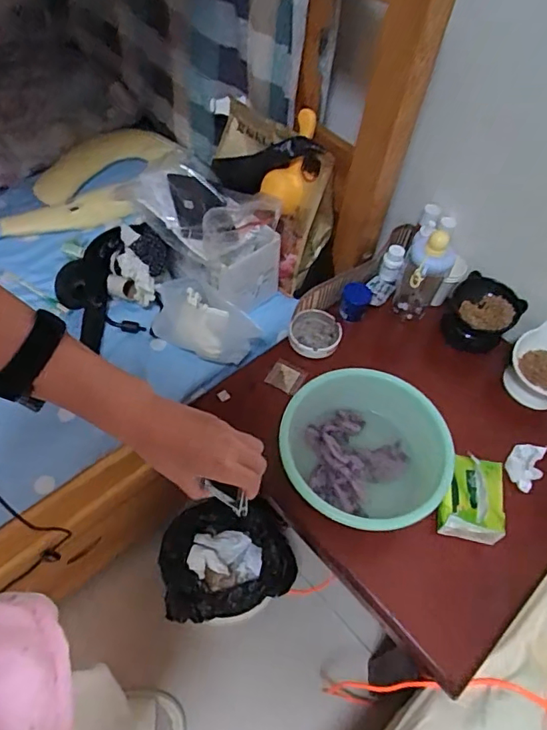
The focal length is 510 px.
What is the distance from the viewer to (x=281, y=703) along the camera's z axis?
41.58 inches

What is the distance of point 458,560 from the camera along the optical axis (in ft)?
2.533

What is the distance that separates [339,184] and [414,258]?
0.651 ft

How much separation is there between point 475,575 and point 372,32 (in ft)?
2.716

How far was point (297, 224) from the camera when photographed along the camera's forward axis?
3.206 feet

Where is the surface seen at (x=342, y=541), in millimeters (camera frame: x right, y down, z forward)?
(107, 275, 796)

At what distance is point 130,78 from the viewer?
1.268 meters

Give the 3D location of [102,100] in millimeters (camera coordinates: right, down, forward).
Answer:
(-456, -703, 1371)

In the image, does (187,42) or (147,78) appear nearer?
(187,42)

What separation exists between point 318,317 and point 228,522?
439 millimetres

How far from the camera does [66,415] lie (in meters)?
0.888

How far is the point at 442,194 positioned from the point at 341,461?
531 mm

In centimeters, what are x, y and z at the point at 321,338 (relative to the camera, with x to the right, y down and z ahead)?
(9.1, -5.0, 96.8)

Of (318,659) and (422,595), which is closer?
(422,595)

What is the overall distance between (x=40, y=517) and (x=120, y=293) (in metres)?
0.432

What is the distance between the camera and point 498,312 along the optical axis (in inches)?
37.69

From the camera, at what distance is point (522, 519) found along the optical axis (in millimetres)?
805

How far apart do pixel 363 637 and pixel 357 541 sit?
42.0 centimetres

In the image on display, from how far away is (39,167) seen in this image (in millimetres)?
1241

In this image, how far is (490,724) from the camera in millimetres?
699

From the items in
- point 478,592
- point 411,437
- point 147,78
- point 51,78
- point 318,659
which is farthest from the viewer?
point 51,78

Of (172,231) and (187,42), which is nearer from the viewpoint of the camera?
(172,231)

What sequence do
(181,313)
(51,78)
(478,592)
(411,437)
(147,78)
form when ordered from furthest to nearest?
1. (51,78)
2. (147,78)
3. (181,313)
4. (411,437)
5. (478,592)
